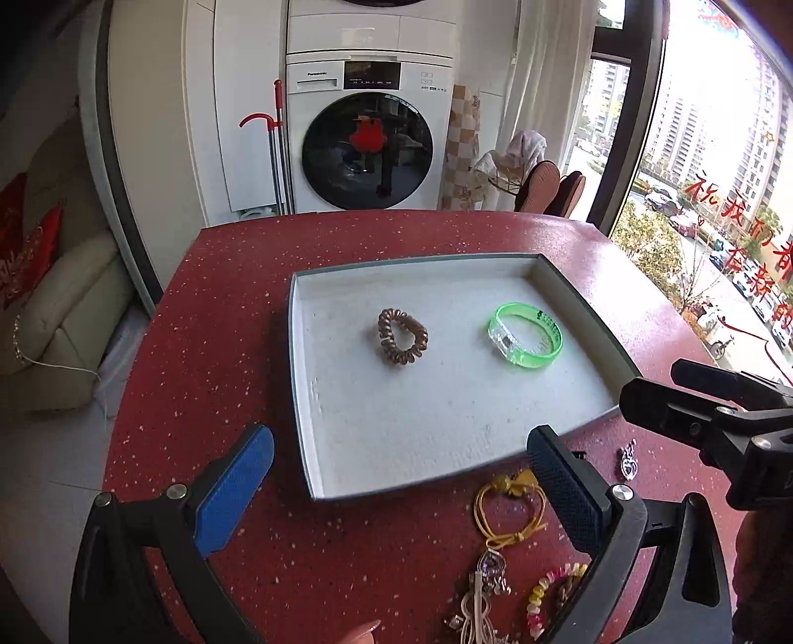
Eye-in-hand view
Question: Rebuilding this photo as paper cutout layers, should the washer @ (367, 117) be placed behind the copper coil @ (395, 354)?
Answer: yes

Question: After turning the picture upside down, would the copper coil end up nearer the bottom edge than the washer @ (367, 117)?
Answer: no

Question: Advising a photographer using on-camera flash on two matching objects: which risks being underexposed, the copper coil or the washer @ (367, 117)?
Answer: the washer

